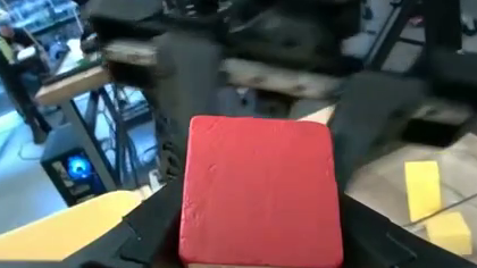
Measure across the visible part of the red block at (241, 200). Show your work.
Actual size: about 3.1 cm
Opposite edges: (182, 198), (339, 204)
Size in the image = sqrt((339 - 182)^2 + (204 - 198)^2) = 157 px
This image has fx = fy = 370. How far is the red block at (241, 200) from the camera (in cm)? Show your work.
Depth = focal length * actual size / size in the image = 370 * 3.1 / 157 = 7.3 cm
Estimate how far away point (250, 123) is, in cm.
8.1
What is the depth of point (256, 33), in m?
0.172
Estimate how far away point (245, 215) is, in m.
0.072
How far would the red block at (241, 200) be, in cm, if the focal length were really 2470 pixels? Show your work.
Depth = focal length * actual size / size in the image = 2470 * 3.1 / 157 = 48.8 cm
